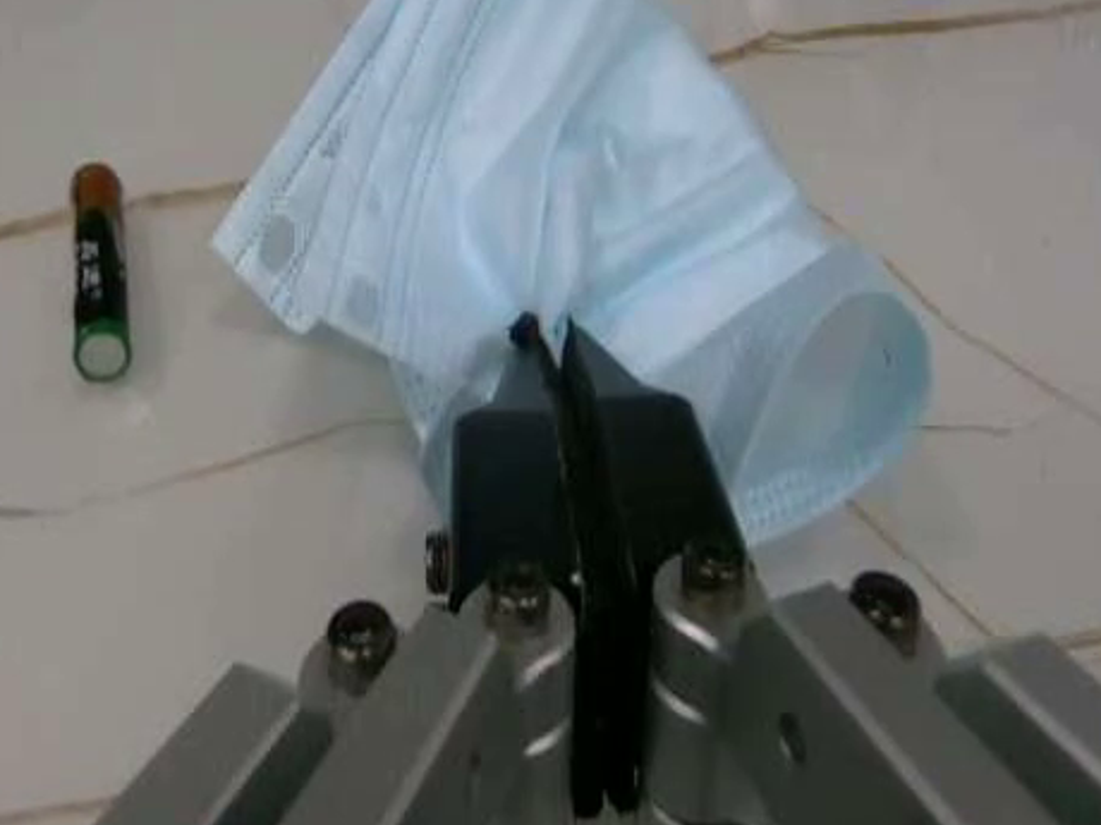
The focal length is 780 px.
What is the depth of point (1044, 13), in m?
0.17
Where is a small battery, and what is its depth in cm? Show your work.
Location: (99, 271)
Edge pixels: (98, 163), (102, 381)
Size in pixels = √((102 - 98)² + (381 - 163)²) = 218 px
Actual size ≈ 4.2 cm
Depth = focal length · actual size / size in pixels = 780 · 4.2 / 218 = 15.0 cm
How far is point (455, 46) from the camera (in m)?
0.15
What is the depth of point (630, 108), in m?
0.14
